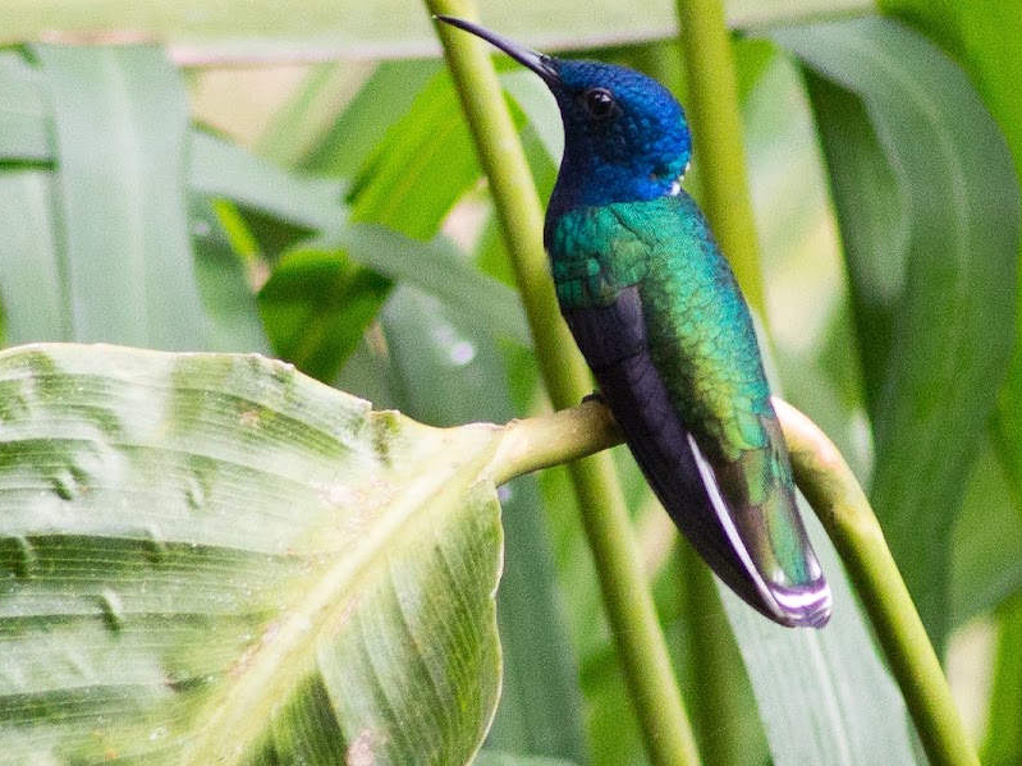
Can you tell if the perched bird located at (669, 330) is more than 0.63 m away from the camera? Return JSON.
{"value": false}
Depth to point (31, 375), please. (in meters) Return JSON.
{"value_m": 0.246}
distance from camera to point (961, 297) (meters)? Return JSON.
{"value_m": 0.371}
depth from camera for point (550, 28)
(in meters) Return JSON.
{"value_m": 0.424}
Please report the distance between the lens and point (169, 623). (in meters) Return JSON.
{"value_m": 0.243}
